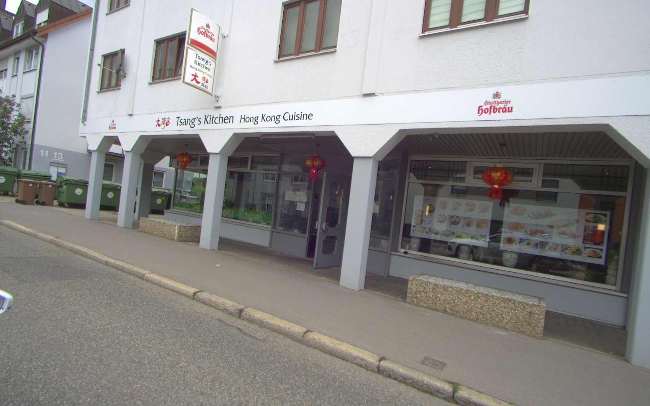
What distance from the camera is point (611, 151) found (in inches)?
240

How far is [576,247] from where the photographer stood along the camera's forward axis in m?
6.71

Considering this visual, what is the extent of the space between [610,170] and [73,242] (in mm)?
11748

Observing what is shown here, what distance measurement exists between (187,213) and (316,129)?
27.5 ft

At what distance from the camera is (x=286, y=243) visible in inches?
404

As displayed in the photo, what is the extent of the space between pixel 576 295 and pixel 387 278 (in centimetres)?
378

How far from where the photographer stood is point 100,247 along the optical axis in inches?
287

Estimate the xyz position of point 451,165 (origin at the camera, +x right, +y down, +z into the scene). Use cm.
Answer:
(327, -117, 877)

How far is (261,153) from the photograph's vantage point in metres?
11.3

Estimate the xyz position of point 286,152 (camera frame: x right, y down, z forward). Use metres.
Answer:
(-1.23, -1.79, 10.39)

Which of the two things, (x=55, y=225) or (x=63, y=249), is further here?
(x=55, y=225)

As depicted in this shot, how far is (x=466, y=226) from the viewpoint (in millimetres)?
7824

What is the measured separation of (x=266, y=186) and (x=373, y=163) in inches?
493

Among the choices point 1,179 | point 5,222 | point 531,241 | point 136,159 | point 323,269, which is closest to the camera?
point 531,241

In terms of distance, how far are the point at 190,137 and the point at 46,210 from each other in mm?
8274

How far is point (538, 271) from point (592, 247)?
3.43 ft

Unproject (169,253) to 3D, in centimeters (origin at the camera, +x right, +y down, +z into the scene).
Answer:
(-357, 90, 759)

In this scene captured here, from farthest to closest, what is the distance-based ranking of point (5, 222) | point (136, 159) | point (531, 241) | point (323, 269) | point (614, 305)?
1. point (136, 159)
2. point (5, 222)
3. point (323, 269)
4. point (531, 241)
5. point (614, 305)

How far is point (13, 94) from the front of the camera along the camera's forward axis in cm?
2044

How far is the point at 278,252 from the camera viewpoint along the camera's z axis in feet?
33.9

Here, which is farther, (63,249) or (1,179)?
(1,179)

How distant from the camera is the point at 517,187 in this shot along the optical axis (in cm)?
725

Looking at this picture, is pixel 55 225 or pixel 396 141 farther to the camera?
pixel 55 225
